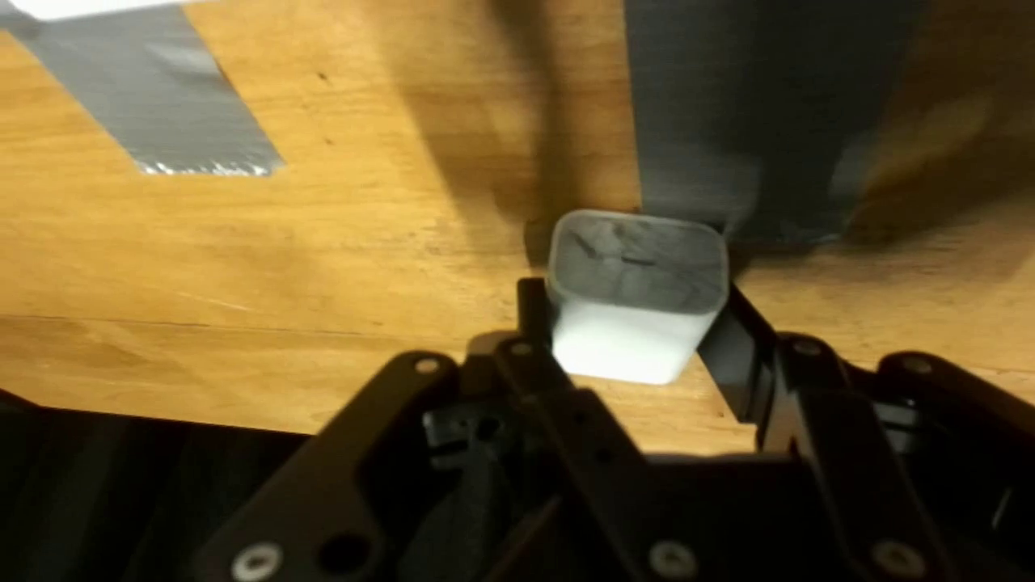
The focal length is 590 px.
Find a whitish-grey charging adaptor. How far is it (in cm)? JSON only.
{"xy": [623, 344], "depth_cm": 15.1}
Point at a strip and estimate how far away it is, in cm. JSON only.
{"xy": [162, 86], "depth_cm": 14.0}
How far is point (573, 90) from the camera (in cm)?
12.2
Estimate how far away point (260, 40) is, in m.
0.12
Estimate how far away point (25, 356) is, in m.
0.35
